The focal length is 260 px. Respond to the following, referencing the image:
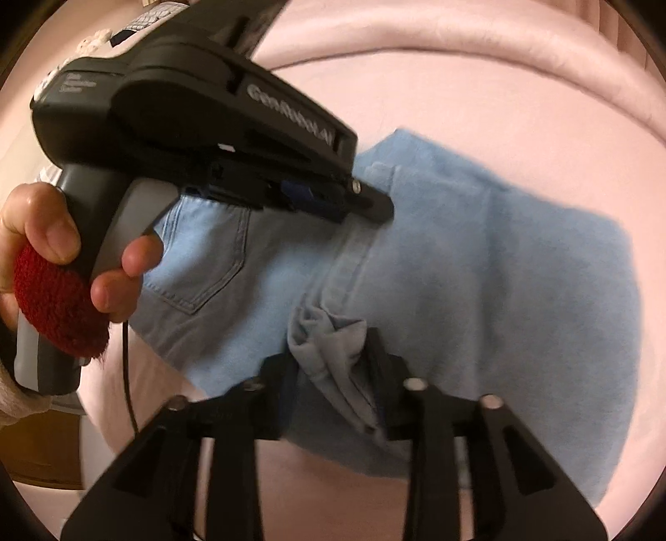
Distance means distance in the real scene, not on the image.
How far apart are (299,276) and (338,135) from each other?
0.327ft

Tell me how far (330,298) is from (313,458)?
0.363ft

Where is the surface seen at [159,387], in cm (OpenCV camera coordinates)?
(-17.4, 11.4, 18.7)

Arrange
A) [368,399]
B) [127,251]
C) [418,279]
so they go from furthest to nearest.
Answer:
[418,279], [368,399], [127,251]

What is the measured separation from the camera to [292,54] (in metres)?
0.33

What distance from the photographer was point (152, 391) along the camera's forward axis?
187 mm

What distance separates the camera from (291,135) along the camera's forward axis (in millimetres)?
77

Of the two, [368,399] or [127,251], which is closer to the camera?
[127,251]

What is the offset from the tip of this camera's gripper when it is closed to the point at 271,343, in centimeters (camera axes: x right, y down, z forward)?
(-4.4, 1.0, 2.8)

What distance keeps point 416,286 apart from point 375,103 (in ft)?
0.78

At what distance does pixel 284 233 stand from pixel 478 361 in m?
0.16

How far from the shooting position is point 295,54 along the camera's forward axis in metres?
0.33

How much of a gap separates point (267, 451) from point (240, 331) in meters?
0.09

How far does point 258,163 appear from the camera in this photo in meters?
0.09

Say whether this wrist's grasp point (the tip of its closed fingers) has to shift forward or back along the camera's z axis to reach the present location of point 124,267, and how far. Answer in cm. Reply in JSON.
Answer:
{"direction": "back", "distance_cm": 4.3}

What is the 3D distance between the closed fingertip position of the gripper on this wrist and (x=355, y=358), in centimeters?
1.2

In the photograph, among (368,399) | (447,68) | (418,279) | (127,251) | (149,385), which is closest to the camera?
(127,251)

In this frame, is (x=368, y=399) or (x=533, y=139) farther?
(x=533, y=139)

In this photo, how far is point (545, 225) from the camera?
143 millimetres

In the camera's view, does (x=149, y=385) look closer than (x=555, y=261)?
No

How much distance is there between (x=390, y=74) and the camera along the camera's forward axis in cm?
28.6

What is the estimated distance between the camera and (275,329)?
0.526ft

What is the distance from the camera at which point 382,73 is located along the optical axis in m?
0.29

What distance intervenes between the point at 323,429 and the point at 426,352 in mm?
77

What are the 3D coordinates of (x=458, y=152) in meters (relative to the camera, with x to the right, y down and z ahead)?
(0.112, -0.110, 0.198)

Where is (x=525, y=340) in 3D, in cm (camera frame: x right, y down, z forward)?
(11.6, 4.3, 12.2)

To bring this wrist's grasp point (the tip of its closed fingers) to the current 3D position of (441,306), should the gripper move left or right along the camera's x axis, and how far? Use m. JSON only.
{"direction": "right", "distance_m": 0.060}
